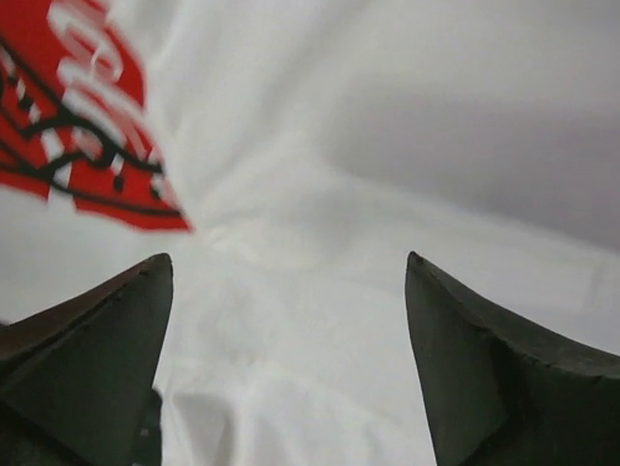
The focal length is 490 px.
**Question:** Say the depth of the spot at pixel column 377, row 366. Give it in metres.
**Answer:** 0.271 metres

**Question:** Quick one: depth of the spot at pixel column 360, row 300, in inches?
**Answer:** 9.8 inches

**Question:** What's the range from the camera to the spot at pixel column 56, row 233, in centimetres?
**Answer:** 28.5 centimetres

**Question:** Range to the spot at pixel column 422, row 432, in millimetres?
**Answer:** 291 millimetres

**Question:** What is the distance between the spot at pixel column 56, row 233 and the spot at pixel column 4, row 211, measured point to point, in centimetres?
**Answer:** 3.6 centimetres

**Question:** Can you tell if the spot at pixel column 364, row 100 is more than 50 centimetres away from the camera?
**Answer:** No

